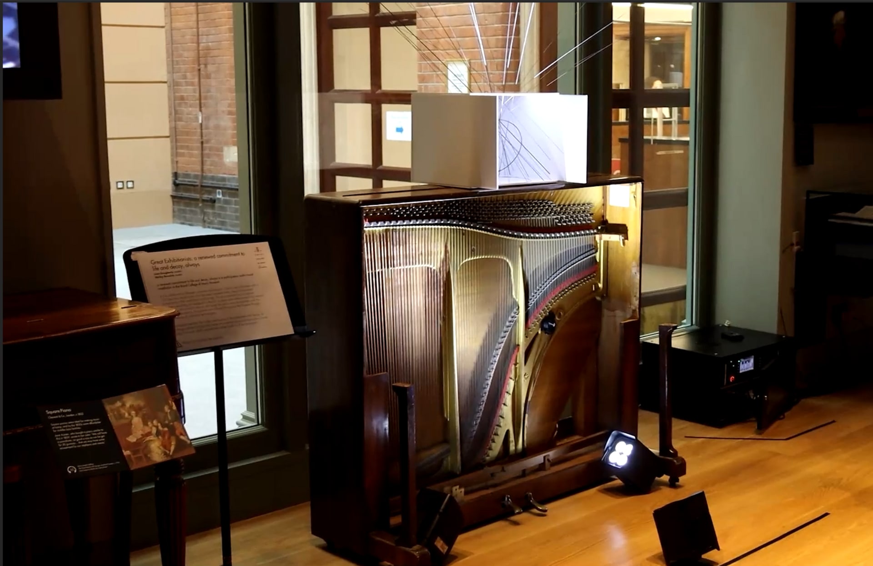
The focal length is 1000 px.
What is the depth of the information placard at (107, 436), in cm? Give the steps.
Opposite edges: (52, 445), (182, 421)
Actual size ≈ 30.4 cm
Size in pixels = √((182 - 52)² + (445 - 421)²) = 132 px
Depth = focal length × actual size / size in pixels = 1000 × 30.4 / 132 = 230.3 cm
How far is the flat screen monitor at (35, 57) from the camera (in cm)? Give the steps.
Opposite edges: (31, 2), (32, 99)
Actual size ≈ 26.4 cm
Size in pixels = √((32 - 31)² + (99 - 2)²) = 97 px
Depth = focal length × actual size / size in pixels = 1000 × 26.4 / 97 = 272.2 cm
